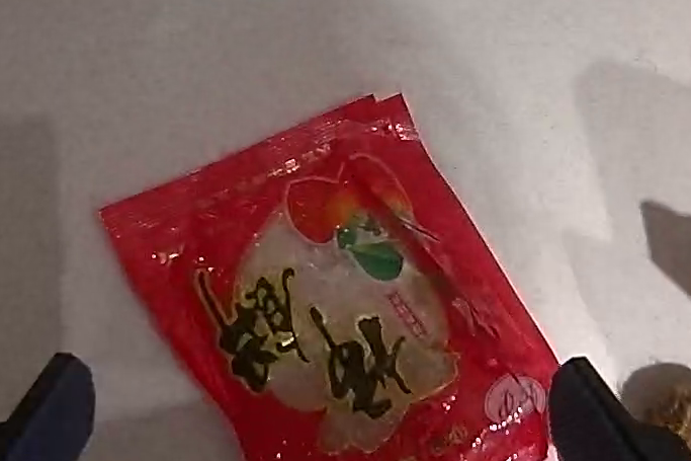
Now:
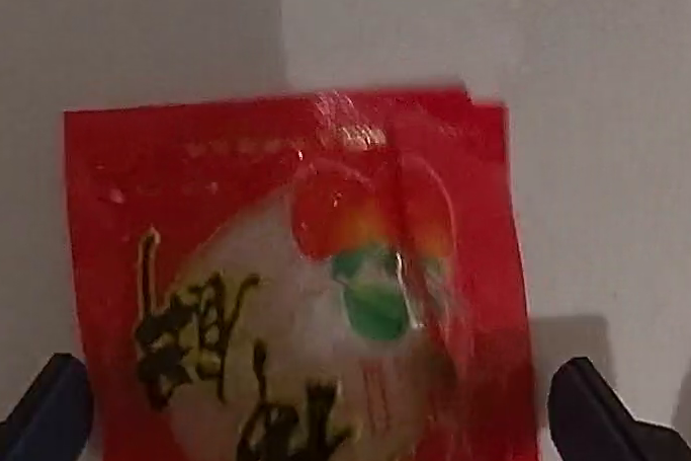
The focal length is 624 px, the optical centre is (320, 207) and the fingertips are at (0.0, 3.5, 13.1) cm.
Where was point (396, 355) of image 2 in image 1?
[404, 280]
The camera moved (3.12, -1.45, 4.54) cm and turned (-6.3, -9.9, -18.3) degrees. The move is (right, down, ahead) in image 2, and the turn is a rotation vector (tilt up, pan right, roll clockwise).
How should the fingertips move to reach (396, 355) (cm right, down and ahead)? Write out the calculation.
In image 1: (404, 280)
Lens distortion: small
Without the rotation = (404, 280) rotated by (6.3, 9.9, 18.3) degrees = (497, 254)
Parallax in x = 497 - 396 = 101 px
Pixels from centre = 497 - 320 = 177 px
Depth = (focal length × move right - pixels from centre × move ahead) / parallax = (624 × 3.12 - 177 × 4.54) / 101 = (1946.88 - 803.58) / 101 = 1143.3 / 101 = 11.3 cm
Right of the camera = (x - centre x) × depth / focal length = (396 - 320) × 11.3 / 624 = 1.4 cm
Down from the camera = (y - centre y) × depth / focal length = (355 - 207) × 11.3 / 624 = 2.7 cm
From the fingertips = (right, down, depth) - fingertips = (1.4, 2.7, 11.3) - (0.0, 3.5, 13.1) = (1.4, -0.8, -1.8) cm
Between the fingers? maybe
